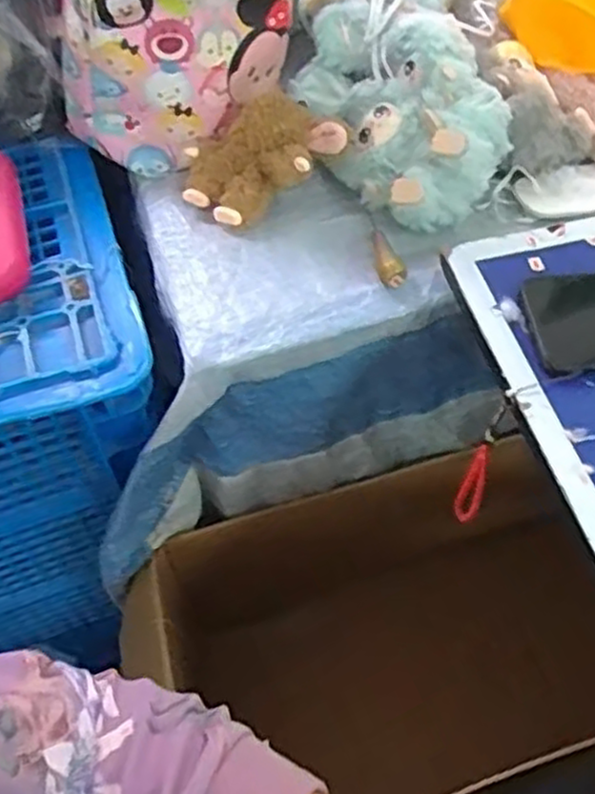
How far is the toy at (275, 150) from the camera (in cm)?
61.5
